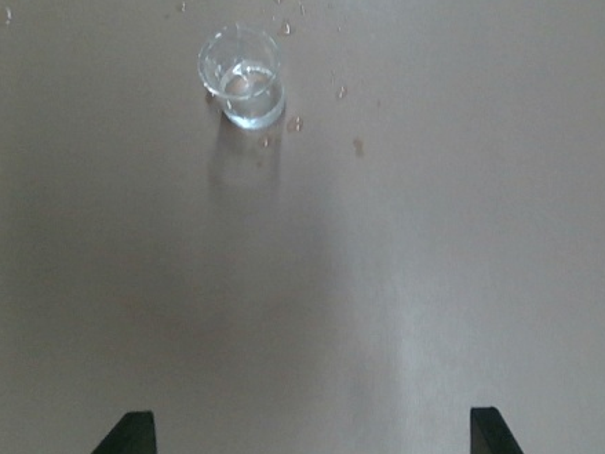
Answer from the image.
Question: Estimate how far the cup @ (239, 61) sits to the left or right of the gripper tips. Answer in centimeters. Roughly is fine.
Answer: 7 centimeters to the left

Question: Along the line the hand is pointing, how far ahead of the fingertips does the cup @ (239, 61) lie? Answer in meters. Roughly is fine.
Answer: approx. 0.24 meters

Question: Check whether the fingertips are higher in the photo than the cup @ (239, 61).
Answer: no

